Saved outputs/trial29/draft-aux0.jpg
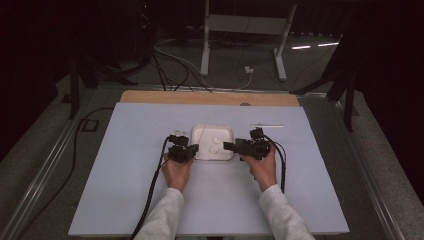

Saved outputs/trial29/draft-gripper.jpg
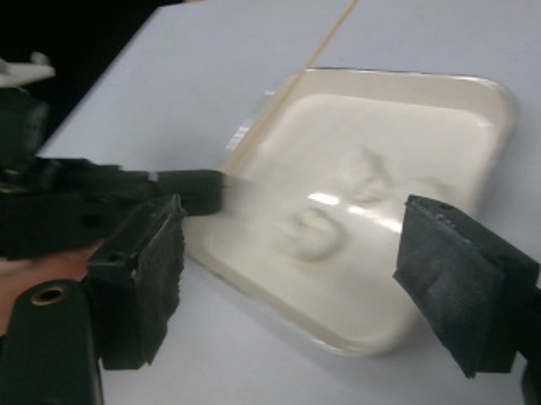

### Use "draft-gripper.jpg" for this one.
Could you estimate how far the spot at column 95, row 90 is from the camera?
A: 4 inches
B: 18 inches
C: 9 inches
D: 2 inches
B: 18 inches

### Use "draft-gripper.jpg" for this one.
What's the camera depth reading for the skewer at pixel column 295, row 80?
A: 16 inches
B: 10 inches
B: 10 inches

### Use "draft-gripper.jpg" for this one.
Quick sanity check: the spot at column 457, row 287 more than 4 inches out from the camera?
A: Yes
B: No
B: No

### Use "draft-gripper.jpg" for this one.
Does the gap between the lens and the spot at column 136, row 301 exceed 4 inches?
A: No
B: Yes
A: No

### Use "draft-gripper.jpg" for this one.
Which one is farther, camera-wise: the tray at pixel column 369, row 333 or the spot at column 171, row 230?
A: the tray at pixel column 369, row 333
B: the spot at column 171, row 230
A: the tray at pixel column 369, row 333

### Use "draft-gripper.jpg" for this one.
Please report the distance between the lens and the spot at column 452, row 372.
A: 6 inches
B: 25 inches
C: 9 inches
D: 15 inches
A: 6 inches

